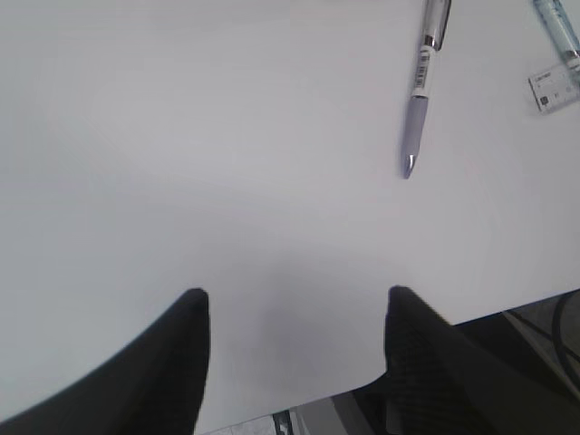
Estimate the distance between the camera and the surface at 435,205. Approximately 11.7 in.
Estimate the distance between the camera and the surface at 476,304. Approximately 12.0 in.
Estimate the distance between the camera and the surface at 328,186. Approximately 11.2 in.
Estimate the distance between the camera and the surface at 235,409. Approximately 11.1 in.
